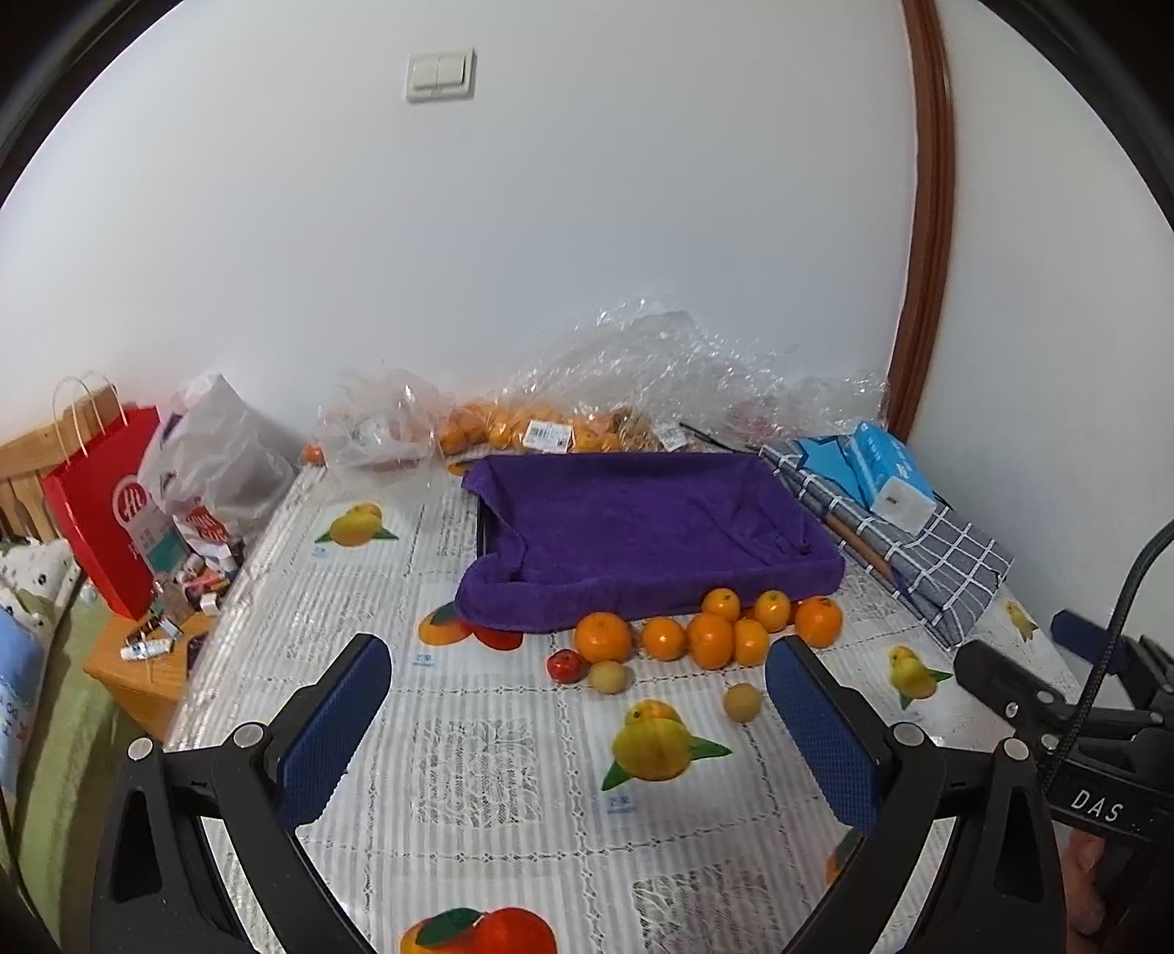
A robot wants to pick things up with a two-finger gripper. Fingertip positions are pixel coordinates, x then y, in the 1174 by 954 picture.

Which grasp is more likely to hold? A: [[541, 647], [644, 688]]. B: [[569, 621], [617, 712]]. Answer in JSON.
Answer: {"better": "A", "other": "blocked"}

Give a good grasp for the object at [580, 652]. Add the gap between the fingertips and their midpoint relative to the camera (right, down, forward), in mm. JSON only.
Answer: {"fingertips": [[542, 650], [641, 660]], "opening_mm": 71, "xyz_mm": [8, 104, 311]}

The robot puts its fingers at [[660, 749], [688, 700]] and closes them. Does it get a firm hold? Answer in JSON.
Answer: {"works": false, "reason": "misses"}

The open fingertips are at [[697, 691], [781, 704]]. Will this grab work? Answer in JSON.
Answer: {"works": true}

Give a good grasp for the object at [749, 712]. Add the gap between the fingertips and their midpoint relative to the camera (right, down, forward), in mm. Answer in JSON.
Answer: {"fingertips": [[695, 703], [781, 710]], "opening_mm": 65, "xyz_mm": [111, 137, 279]}

